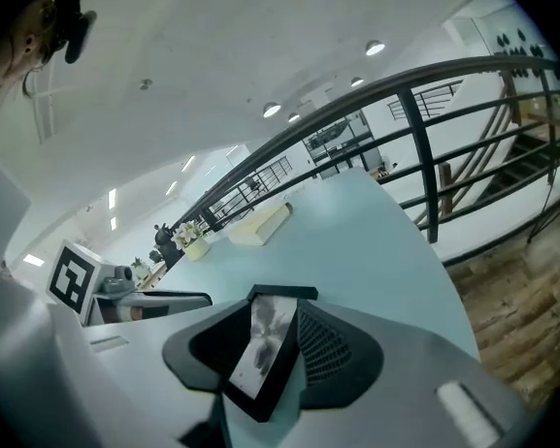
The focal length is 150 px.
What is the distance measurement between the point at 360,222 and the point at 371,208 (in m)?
0.04

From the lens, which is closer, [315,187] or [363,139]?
[315,187]

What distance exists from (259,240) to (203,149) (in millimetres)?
3428

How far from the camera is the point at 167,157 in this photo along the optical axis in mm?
2121

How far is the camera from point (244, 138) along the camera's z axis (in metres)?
4.09

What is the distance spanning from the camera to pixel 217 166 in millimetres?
5156

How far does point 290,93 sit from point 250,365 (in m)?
6.15

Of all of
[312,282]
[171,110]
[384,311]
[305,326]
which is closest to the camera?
[305,326]

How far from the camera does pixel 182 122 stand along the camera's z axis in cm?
219.3

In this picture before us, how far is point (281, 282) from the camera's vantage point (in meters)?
0.22

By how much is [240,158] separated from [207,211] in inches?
181.28

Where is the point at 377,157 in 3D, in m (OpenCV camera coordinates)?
(3.989, -2.747, 5.171)

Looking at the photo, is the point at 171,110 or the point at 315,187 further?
the point at 171,110

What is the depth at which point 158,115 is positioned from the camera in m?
1.70

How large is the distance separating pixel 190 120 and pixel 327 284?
140.98 inches

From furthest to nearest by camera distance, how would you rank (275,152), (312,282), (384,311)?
(275,152) > (312,282) > (384,311)

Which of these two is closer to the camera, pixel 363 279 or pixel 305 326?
pixel 305 326

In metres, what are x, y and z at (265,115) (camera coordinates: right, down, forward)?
(-0.353, -2.809, 3.315)

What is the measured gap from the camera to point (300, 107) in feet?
15.58

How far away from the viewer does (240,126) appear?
3.79 m

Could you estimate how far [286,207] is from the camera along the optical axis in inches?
17.02

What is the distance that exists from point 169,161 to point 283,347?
3.21m

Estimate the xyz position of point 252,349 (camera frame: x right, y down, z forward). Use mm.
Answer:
(-30, 143, 133)
